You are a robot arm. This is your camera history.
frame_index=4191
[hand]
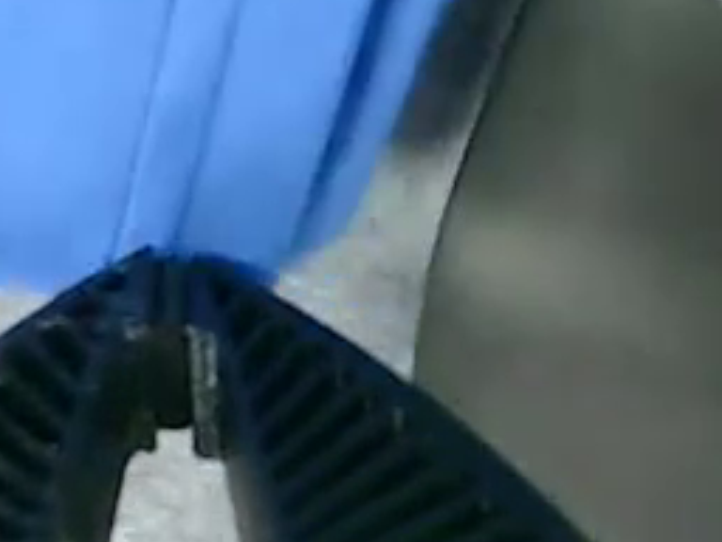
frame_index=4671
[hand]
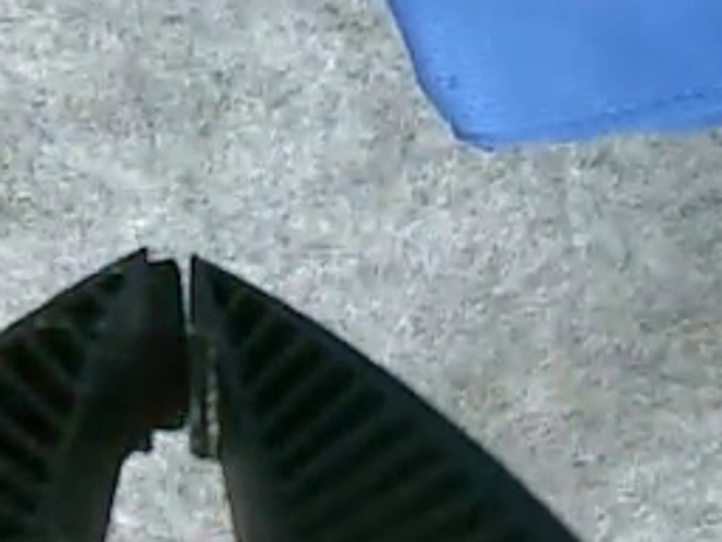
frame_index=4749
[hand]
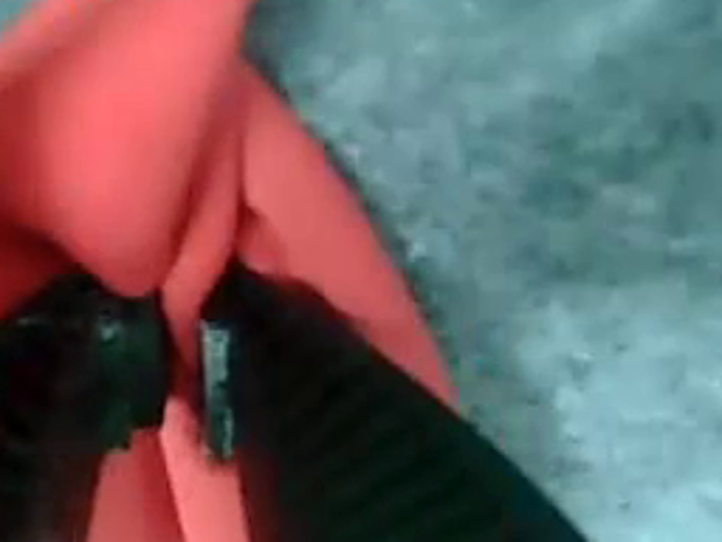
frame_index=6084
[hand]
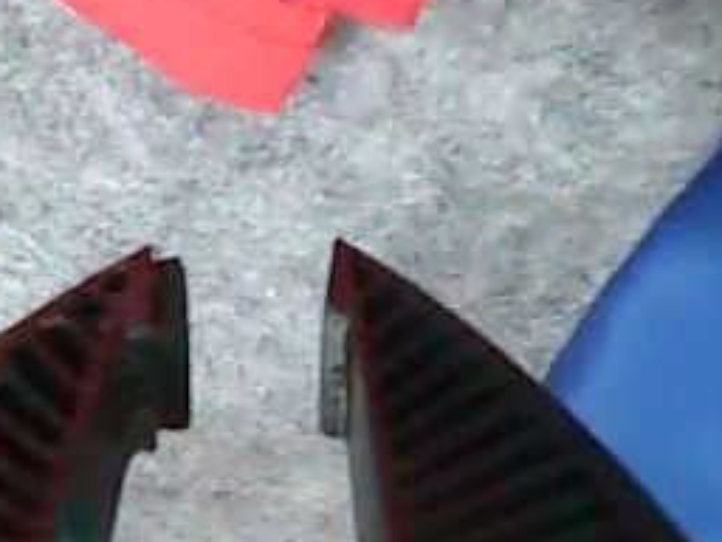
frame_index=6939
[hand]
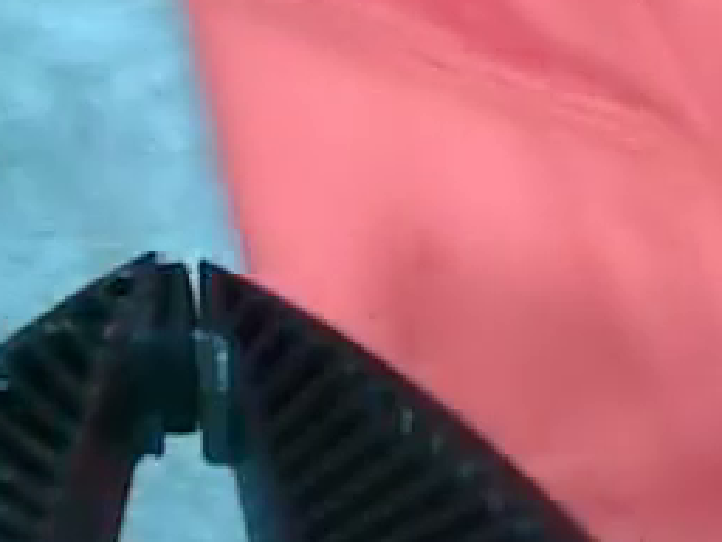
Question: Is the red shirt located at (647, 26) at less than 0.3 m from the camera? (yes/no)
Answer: Yes.

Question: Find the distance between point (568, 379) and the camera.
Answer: Roughly 0.180 m.

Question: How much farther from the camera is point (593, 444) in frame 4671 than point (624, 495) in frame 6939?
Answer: 0.066 m.

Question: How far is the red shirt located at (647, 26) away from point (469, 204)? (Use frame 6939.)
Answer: Roughly 0.033 m.

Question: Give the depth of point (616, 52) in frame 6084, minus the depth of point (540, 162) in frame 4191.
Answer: 0.024 m.

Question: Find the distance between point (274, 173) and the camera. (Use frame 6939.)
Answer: Roughly 0.178 m.

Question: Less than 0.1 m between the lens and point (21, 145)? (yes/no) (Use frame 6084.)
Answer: No.

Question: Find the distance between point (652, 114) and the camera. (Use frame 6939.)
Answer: Roughly 0.164 m.

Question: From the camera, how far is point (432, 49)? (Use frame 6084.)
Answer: Roughly 0.160 m.

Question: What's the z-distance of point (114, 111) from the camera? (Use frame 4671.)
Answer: Roughly 0.202 m.

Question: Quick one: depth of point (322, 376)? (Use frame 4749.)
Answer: Roughly 0.112 m.

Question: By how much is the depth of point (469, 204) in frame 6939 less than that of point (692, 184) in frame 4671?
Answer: 0.038 m.

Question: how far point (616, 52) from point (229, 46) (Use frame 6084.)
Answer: Roughly 0.048 m.

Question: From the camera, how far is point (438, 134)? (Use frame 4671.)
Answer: Roughly 0.205 m.

